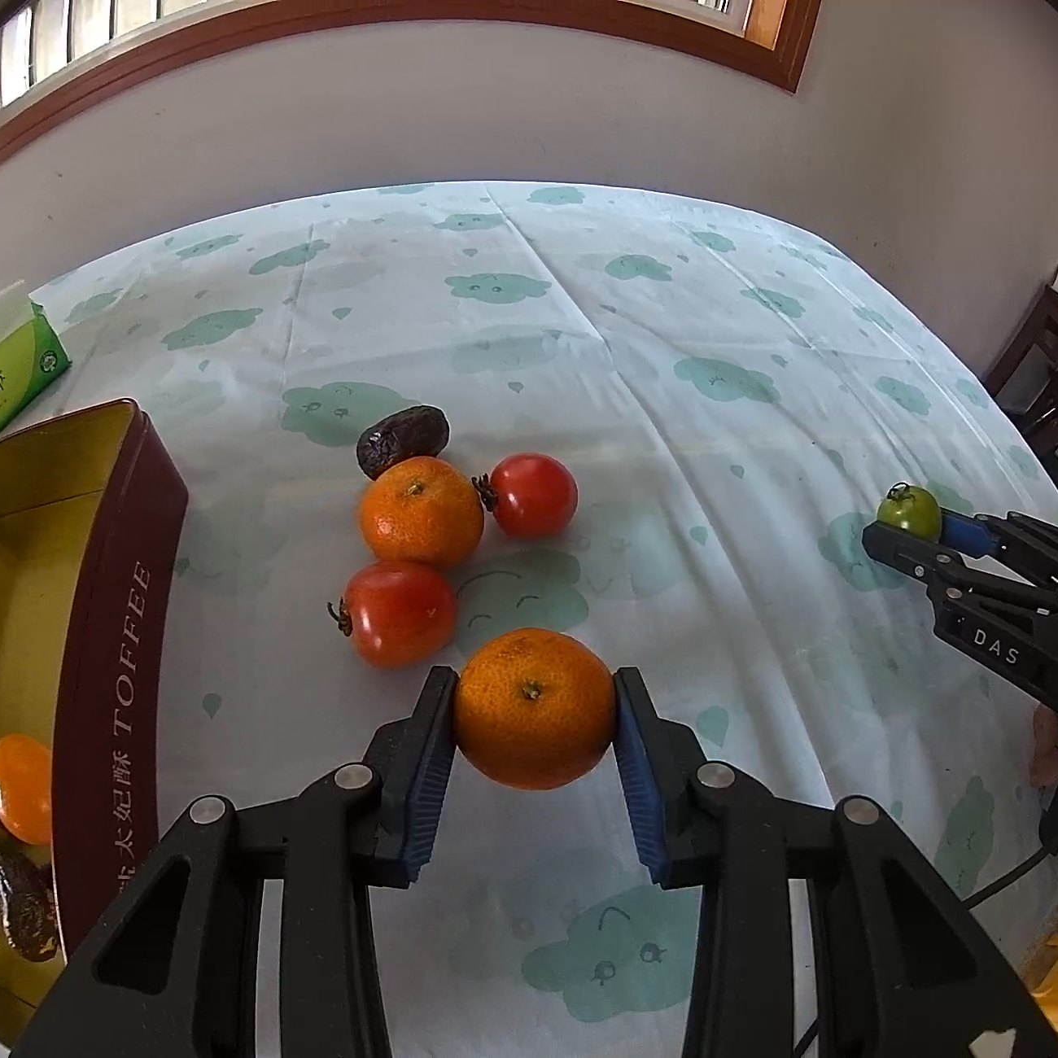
### Is the orange seen at x=536, y=699 too broad to fit between fingers with a 0.72 in opening? Yes or no?
yes

### In image coordinates, is the green tomato seen at x=911, y=509 located right or left of the dark fruit seen at x=414, y=431?
right

### Up or down in the image: which way must the green tomato seen at x=911, y=509 move to reach the orange seen at x=536, y=699?
down

### To get the orange seen at x=536, y=699 over to the green tomato seen at x=911, y=509, would it have to go right or left in the image?
right

### compared to the dark fruit seen at x=414, y=431, is the orange seen at x=536, y=699 closer to or farther from the camera?
closer

### Against the green tomato seen at x=911, y=509, is the orange seen at x=536, y=699 farther from or nearer to the camera? Reply farther or closer.
closer

### Which is it in the photo: is the orange seen at x=536, y=699 up or down from the dark fruit seen at x=414, y=431?
down

